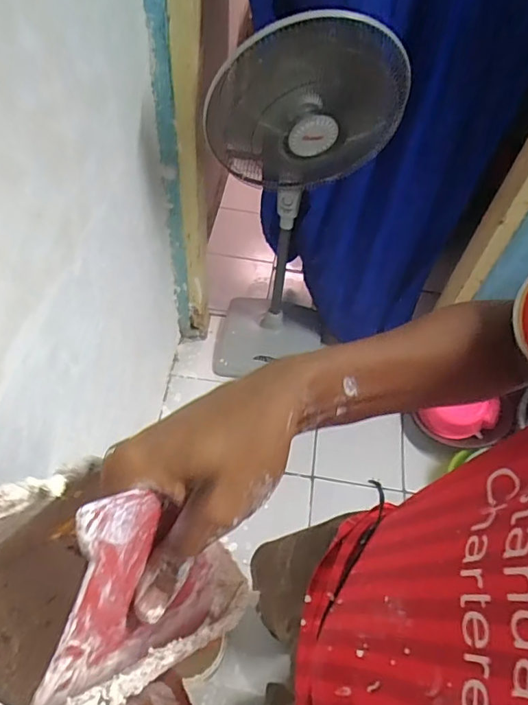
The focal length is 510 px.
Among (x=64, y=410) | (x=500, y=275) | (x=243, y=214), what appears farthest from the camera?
(x=243, y=214)

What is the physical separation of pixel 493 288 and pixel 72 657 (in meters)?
1.471

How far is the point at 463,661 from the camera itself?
30.6 cm

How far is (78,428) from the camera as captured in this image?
945mm

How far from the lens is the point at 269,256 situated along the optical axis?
7.267ft

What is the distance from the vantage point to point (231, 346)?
1806 mm

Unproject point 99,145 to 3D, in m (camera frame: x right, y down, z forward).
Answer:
(-0.293, -0.367, 0.905)

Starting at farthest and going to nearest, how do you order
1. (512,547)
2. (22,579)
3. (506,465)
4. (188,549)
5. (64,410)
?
(64,410) > (506,465) > (512,547) > (22,579) > (188,549)

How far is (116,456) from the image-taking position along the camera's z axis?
0.762ft

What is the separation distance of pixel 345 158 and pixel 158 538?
3.540 ft

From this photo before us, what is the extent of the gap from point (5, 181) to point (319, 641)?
622 millimetres

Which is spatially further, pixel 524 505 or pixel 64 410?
pixel 64 410

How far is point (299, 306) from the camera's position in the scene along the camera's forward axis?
6.740 feet

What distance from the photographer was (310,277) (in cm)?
191.3

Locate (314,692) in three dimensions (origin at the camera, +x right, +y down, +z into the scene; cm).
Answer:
(4.5, 30.0, 45.0)

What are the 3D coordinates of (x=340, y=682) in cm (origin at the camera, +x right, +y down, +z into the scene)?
(6.4, 27.6, 42.6)

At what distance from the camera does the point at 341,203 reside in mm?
1403

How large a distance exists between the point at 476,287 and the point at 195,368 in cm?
95.2

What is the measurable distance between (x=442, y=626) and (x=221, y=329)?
1.529m

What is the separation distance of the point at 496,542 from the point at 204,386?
1.468 meters

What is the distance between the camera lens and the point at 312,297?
2065 millimetres

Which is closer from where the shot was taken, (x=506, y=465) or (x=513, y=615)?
(x=513, y=615)
